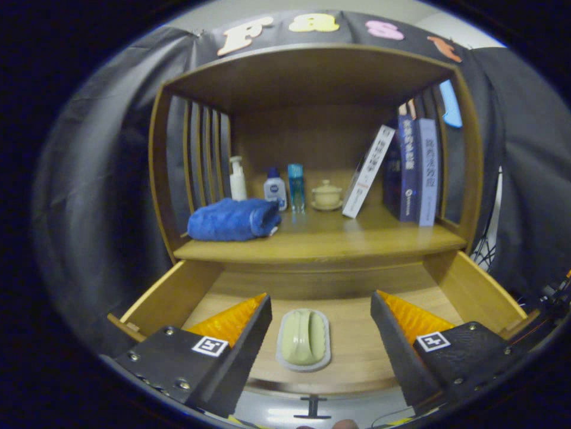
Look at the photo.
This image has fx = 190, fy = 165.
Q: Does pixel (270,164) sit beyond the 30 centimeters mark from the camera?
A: Yes
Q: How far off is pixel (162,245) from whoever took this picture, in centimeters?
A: 67.0 centimeters
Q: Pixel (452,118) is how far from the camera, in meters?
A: 0.457 meters
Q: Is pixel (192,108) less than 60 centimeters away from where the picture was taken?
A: Yes
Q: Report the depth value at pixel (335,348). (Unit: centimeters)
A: 20.1 centimeters
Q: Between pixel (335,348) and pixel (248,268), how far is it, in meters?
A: 0.288 meters
